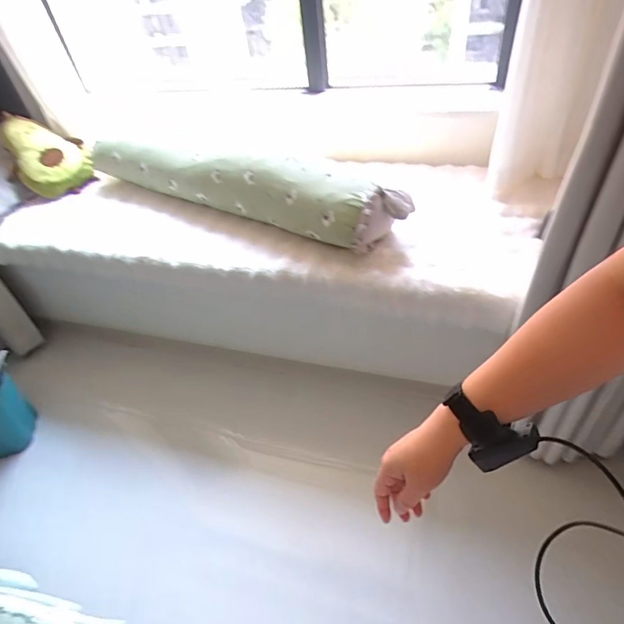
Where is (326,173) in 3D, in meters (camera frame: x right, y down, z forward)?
(0.036, -0.354, 1.126)

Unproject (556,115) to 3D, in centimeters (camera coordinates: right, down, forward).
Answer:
(65.9, -53.0, 118.1)

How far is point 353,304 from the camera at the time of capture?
107.7 cm

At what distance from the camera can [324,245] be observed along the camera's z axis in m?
1.165

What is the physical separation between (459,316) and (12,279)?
1.419 m

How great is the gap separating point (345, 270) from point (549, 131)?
0.697 m

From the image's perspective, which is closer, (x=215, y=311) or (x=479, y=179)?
(x=215, y=311)

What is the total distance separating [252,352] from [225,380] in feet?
0.607

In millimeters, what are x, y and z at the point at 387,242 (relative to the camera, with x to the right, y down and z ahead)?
(200, -185, 1165)

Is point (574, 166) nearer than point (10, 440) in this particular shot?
Yes

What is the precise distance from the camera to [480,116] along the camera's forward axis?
1346mm

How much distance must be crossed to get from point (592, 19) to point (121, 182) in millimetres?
1386

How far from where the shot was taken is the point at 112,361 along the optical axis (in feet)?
5.474

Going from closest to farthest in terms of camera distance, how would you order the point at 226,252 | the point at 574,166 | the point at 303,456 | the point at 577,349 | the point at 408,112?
1. the point at 577,349
2. the point at 574,166
3. the point at 226,252
4. the point at 408,112
5. the point at 303,456

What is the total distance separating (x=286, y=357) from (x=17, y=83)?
1298 mm

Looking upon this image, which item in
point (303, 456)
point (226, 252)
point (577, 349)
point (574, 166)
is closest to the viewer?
point (577, 349)

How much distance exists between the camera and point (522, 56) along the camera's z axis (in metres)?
1.057

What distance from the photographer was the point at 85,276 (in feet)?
4.355

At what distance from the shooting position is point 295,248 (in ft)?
3.957

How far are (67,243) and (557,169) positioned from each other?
145.9cm

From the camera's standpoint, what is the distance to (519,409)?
0.420 meters

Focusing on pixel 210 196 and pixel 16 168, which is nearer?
pixel 210 196

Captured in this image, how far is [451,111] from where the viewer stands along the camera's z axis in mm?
1317
